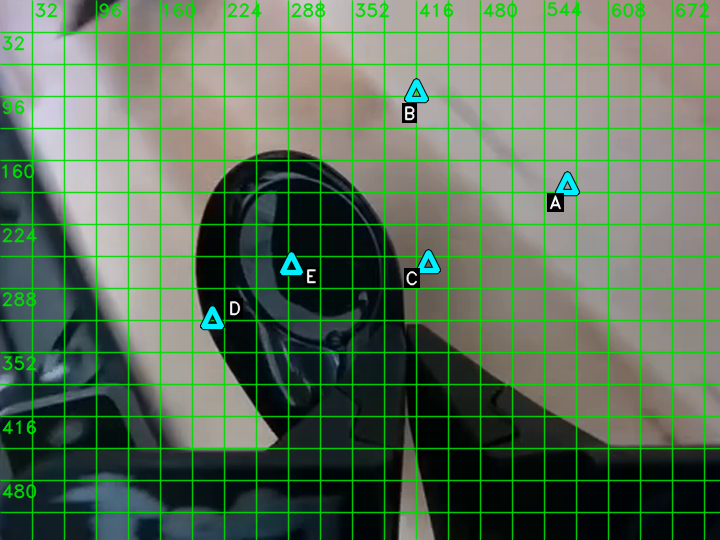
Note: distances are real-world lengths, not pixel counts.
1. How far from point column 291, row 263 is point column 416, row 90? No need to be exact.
Around 6 cm
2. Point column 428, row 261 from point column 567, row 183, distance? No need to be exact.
Around 4 cm
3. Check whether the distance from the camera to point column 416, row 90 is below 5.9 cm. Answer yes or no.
No
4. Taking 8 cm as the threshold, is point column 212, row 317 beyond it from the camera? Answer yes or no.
Yes
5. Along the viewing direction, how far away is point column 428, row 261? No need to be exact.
Around 12 cm
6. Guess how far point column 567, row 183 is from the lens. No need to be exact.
Around 11 cm
